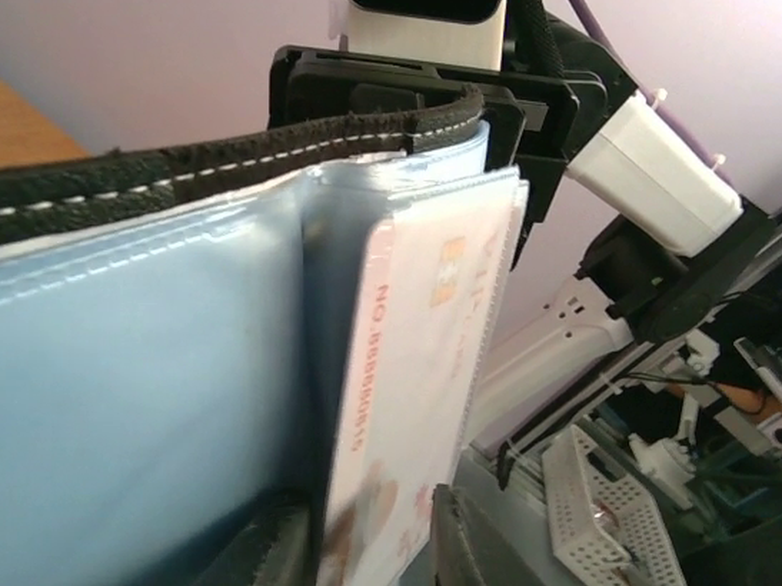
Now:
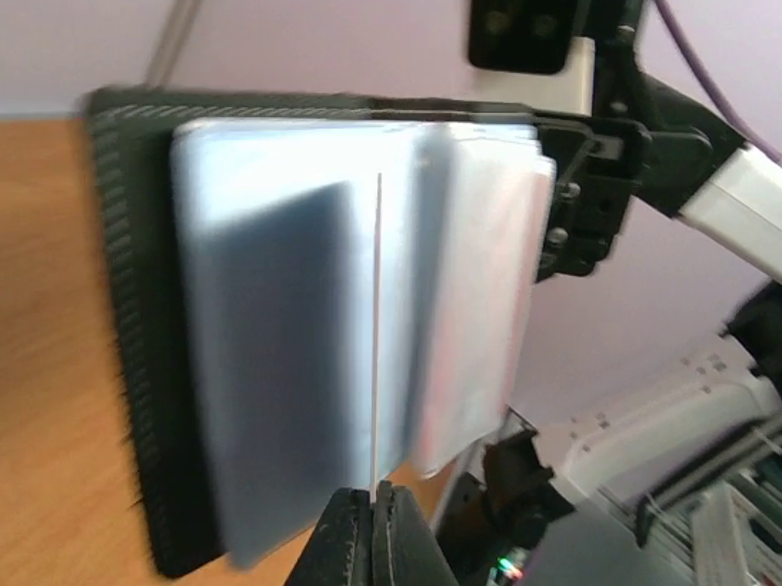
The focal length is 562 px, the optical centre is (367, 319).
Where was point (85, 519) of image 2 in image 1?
out of view
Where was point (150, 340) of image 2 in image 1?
moved
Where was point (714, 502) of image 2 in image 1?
[562, 442]
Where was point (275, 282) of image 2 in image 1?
moved
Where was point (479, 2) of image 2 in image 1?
moved
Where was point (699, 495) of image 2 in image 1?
[552, 437]
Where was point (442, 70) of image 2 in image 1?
[308, 1]
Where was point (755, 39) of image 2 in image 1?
out of view
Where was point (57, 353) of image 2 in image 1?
out of view
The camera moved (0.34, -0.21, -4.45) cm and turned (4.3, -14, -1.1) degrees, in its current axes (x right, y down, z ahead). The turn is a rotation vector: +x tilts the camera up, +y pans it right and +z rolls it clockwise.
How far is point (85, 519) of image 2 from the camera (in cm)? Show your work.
Match in image 1: out of view, so can't triangulate
Depth by eye ≈ 40.7 cm
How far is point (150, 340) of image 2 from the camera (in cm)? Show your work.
Match in image 1: it moved, so can't triangulate
Depth by eye ≈ 11.1 cm
